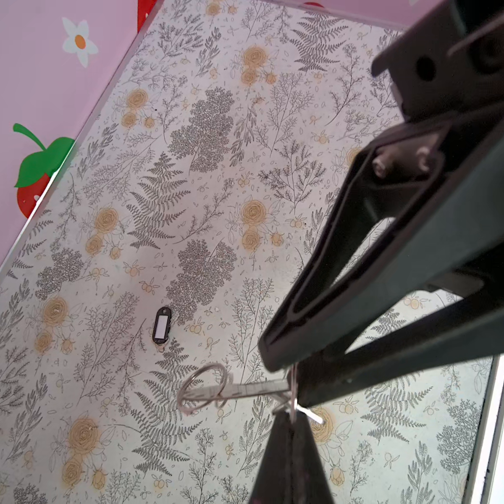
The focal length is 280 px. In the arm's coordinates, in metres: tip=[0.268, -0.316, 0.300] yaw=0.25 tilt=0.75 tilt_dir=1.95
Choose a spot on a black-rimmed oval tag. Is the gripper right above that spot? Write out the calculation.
Black-rimmed oval tag: pixel (162, 324)
Spot straight below the gripper: (316, 371)
Gap right in the image ~ -0.215 m
Gap up in the image ~ 0.060 m
Image right, in the arm's axes = (cos(yaw), sin(yaw)) = (cos(0.25), sin(0.25)) = (0.969, 0.247)
Image up, in the arm's axes = (-sin(yaw), cos(yaw)) = (-0.247, 0.969)
Move = gap right * image right + gap up * image up = -0.215 * (0.969, 0.247) + 0.060 * (-0.247, 0.969) = (-0.223, 0.005) m
Target = tip + move = (0.268, -0.316) + (-0.223, 0.005) = (0.045, -0.311) m
Distance to move = sqrt((-0.223)**2 + 0.005**2) = 0.223 m
Lined up (within 0.02 m)? 0.223 >= 0.02, so no
